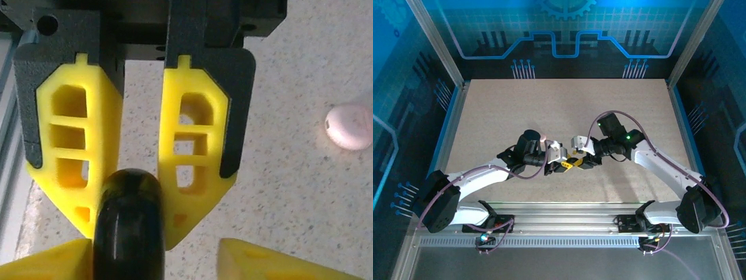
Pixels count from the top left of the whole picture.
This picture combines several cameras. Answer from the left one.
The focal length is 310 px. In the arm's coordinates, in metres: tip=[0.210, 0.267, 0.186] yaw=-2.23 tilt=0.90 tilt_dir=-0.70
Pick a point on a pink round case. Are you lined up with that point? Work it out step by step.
Pink round case: at (351, 126)
Going straight down, the gripper lands at: (155, 254)
Error right in the image ≈ 0.197 m
Error up in the image ≈ 0.128 m
Image right, in the arm's axes = (cos(yaw), sin(yaw)) = (cos(-2.23), sin(-2.23)) = (-0.612, -0.790)
Image up, in the arm's axes = (-sin(yaw), cos(yaw)) = (0.790, -0.612)
Move = error right · image right + error up · image up = 0.197 · (-0.612, -0.790) + 0.128 · (0.790, -0.612) = (-0.019, -0.234) m
New position = tip + move = (0.210, 0.267) + (-0.019, -0.234) = (0.191, 0.033) m
Distance to move = √((-0.019)² + (-0.234)²) = 0.235 m
Lined up (within 0.02 m)? 0.235 ≥ 0.02, so no
